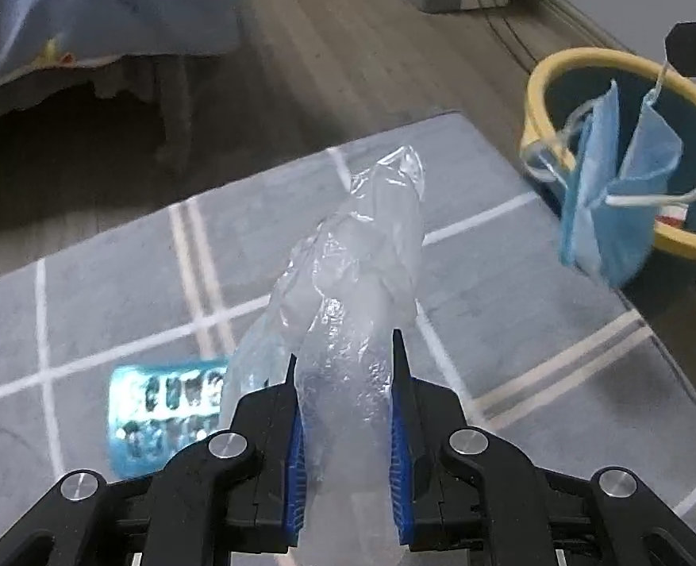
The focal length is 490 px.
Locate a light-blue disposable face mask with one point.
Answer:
[614, 190]

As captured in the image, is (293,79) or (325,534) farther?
(293,79)

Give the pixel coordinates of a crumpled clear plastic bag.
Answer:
(350,286)

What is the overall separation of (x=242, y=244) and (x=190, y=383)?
108mm

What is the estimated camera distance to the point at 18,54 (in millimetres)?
459

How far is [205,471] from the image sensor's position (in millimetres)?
73

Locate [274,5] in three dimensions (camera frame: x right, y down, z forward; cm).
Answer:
(-16.7, -62.0, 96.7)

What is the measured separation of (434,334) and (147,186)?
1.770ft

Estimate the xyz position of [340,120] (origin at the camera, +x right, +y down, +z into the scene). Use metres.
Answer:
(-0.013, -0.256, 0.743)

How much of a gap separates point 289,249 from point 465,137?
0.575ft

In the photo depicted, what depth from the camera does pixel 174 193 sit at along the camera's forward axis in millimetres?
663

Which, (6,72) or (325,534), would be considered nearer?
(325,534)

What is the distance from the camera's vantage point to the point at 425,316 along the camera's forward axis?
30.4 centimetres

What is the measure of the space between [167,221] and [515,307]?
25.3 centimetres

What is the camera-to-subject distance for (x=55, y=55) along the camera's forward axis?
1.519 ft

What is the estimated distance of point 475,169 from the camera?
1.194 feet

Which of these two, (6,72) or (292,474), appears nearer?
(292,474)

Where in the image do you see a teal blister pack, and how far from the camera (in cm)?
(169, 407), 26.5 cm

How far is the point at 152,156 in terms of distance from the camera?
0.702m

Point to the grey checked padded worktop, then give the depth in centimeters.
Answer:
[547, 340], 29.0 centimeters

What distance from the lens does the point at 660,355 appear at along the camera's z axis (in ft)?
0.905
